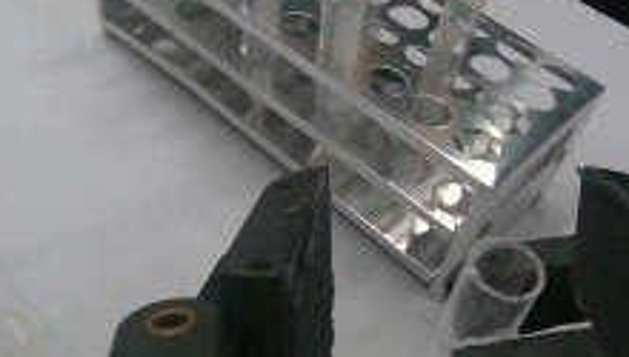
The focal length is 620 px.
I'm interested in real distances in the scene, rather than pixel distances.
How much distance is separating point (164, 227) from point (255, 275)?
0.209 m

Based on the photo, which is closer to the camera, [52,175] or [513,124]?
[513,124]

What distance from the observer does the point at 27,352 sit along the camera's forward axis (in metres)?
0.161

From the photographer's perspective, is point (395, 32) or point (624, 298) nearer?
point (624, 298)

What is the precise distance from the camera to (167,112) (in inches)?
13.00

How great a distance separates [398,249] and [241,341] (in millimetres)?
196

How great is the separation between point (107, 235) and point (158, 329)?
0.207 meters

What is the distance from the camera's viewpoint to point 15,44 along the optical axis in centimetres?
35.4

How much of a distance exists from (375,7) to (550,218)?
138mm

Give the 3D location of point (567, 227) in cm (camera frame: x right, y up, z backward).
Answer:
(13.1, -2.5, -30.7)

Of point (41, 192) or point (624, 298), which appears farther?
point (41, 192)

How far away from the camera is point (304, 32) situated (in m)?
0.270

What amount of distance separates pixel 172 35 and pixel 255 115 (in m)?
0.074

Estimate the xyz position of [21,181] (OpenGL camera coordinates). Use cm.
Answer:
(-12.6, -0.2, -28.7)

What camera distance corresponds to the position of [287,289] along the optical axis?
0.251 feet

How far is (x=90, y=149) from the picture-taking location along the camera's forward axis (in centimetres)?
30.5

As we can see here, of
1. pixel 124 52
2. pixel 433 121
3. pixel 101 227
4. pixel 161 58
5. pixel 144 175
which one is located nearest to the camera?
pixel 433 121

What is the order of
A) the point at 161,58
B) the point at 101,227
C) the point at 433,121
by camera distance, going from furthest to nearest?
the point at 161,58, the point at 101,227, the point at 433,121

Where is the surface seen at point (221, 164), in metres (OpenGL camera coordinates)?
(-0.044, 0.006, -0.309)

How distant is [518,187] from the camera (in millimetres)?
249

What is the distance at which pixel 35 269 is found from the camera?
0.838ft

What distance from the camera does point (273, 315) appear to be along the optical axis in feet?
0.252

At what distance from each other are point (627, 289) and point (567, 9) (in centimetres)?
44.7
